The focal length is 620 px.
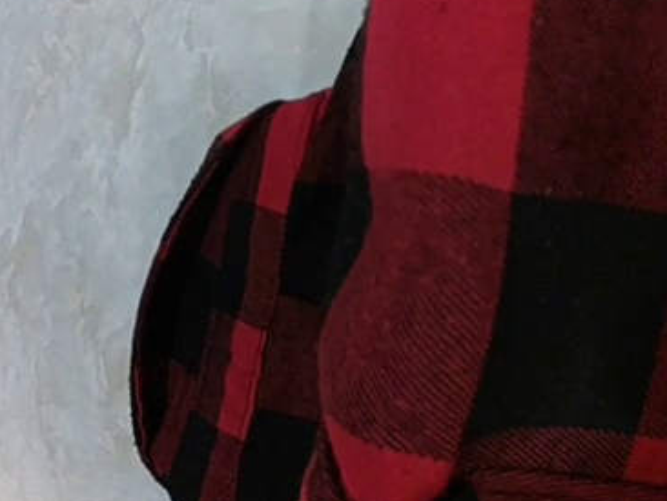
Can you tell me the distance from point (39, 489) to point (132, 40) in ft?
0.72

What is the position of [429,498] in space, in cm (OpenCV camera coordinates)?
(1.3, 3.4, 8.0)

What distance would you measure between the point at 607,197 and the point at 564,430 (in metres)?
0.04

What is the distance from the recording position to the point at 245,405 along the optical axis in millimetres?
197

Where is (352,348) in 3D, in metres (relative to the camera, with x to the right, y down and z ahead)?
(0.002, 0.013, 0.080)

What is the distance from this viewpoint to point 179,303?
21.4 centimetres

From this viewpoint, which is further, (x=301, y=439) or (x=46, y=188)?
(x=46, y=188)

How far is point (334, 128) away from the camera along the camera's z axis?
7.24 inches

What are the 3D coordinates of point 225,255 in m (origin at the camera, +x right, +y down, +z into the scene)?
(-0.036, 0.002, 0.204)

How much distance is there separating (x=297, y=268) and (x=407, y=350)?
0.11 meters

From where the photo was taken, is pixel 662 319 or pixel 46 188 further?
pixel 46 188

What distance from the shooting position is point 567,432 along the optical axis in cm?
8.5

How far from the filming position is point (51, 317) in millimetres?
266

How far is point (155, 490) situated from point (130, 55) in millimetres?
183

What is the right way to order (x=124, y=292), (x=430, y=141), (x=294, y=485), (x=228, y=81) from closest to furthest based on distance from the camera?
(x=430, y=141) < (x=294, y=485) < (x=228, y=81) < (x=124, y=292)

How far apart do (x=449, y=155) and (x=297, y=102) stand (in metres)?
0.12

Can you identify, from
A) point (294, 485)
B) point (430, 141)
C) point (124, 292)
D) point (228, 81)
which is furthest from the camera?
point (124, 292)

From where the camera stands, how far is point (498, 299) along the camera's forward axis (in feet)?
0.26

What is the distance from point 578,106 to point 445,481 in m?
0.06

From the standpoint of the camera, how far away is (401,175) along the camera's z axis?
0.08 meters

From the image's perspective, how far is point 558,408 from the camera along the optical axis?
8.5 centimetres

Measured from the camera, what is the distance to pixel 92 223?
0.836 ft

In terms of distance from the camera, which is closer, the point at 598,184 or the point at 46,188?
the point at 598,184
